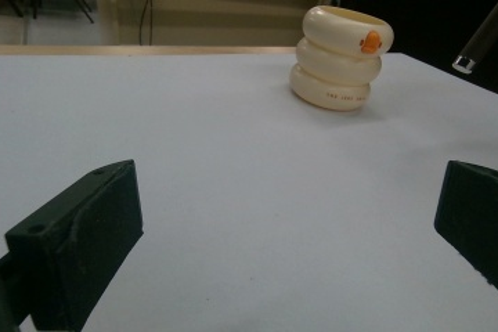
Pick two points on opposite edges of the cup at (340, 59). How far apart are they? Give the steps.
Physical size ≈ 9.7 cm
Opposite edges: (296, 49), (379, 69)
Size in the image = √((379 - 296)² + (69 - 49)²) = 85 px
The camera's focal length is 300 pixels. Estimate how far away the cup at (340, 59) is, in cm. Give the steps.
Distance from the camera = focal length · physical size / size in the image = 300 · 9.7 / 85 = 34.2 cm
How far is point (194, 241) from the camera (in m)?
0.17
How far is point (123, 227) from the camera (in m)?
0.08
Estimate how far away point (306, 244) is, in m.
0.19
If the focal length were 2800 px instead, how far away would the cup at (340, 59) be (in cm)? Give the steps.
Distance from the camera = focal length · physical size / size in the image = 2800 · 9.7 / 85 = 319.5 cm
